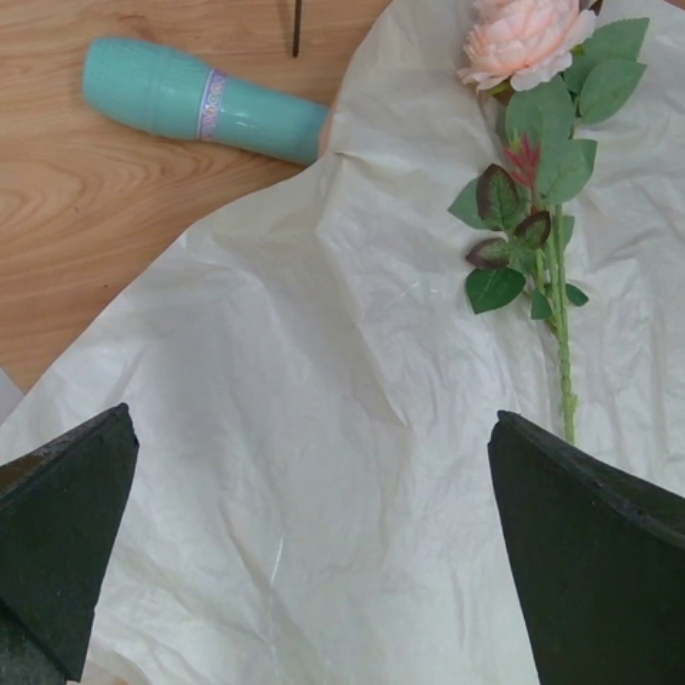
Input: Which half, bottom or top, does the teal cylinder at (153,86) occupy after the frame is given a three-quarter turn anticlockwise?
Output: Top
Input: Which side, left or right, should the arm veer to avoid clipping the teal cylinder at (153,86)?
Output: Right
